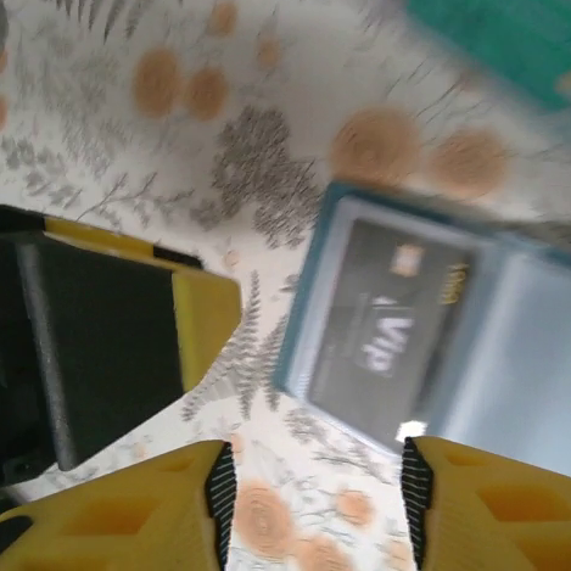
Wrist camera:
1. Question for the scene: gripper goes 4.6 cm ahead in its facing direction — is the VIP card at (387,328) still beyond it?
yes
2. Is the VIP card at (387,328) rightward of where the gripper currently is?
yes
